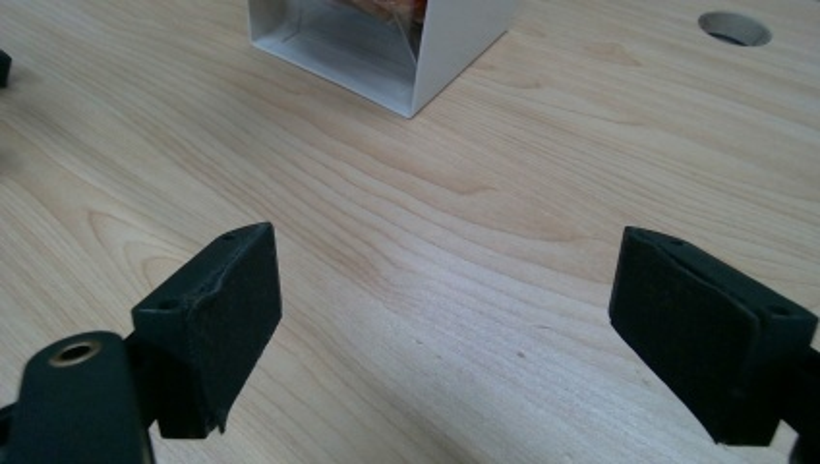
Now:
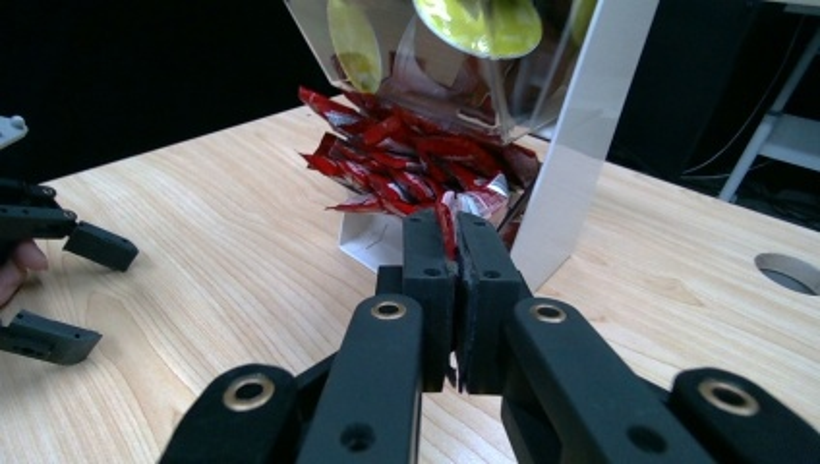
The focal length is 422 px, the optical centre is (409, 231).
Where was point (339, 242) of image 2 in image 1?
[251, 39]
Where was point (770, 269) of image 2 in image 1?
[712, 31]
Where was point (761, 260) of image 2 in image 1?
[704, 20]
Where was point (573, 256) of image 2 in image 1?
[510, 30]
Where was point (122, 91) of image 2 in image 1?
out of view
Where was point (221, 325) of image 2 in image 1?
[127, 131]
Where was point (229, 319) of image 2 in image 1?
[135, 124]
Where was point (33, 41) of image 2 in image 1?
out of view
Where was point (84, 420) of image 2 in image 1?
out of view
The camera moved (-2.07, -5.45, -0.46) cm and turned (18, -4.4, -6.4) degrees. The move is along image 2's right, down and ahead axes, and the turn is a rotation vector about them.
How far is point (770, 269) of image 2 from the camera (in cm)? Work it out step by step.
Same point in image 1: (712, 31)
Lens distortion: small
Corrected for the turn = (712, 31) rotated by (-18, 4.4, 6.4) degrees = (749, 204)
Shift in y = 204 - 269 = -65 px
Pixels from centre = 204 - 231 = -27 px
Depth = (focal length * move down - pixels from centre * move ahead) / shift = (422 * (-5.45) - (-27) * (-0.46)) / (-65) = (-2299.9 - 12.42) / (-65) = -2312.32 / (-65) = 35.6 cm
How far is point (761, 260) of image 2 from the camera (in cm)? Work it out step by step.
Same point in image 1: (704, 20)
Lens distortion: small
Corrected for the turn = (704, 20) rotated by (-18, 4.4, 6.4) degrees = (740, 194)
Shift in y = 194 - 260 = -66 px
Pixels from centre = 194 - 231 = -37 px
Depth = (focal length * move down - pixels from centre * move ahead) / shift = (422 * (-5.45) - (-37) * (-0.46)) / (-66) = (-2299.9 - 17.02) / (-66) = -2316.92 / (-66) = 35.1 cm
